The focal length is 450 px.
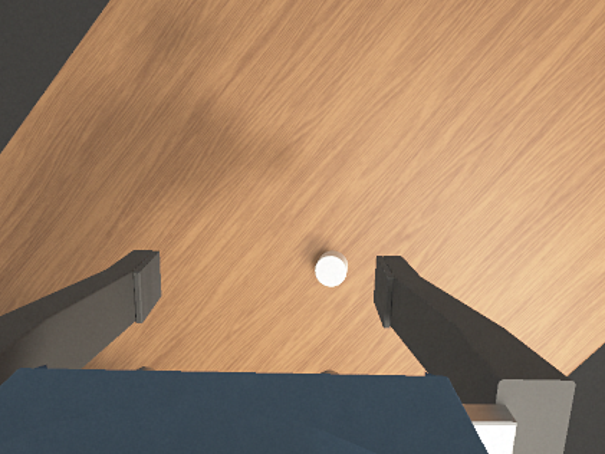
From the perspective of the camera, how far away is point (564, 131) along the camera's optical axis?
42.3cm

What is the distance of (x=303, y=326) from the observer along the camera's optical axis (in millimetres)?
494

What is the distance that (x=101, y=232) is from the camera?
0.518 metres

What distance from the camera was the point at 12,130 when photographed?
1.547m

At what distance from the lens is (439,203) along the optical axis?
1.483 ft

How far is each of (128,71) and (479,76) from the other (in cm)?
36.8

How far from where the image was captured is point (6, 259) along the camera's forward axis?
0.544 metres

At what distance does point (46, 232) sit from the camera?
530 mm

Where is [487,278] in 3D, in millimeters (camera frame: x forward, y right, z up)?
(455, 187, -51)

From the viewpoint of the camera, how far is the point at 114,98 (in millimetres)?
493

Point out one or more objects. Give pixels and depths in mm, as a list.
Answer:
- cylinder [331,269]: 452 mm

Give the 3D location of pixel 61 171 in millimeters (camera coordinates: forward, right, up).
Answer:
(516, -278, 64)

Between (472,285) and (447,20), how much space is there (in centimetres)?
26.3
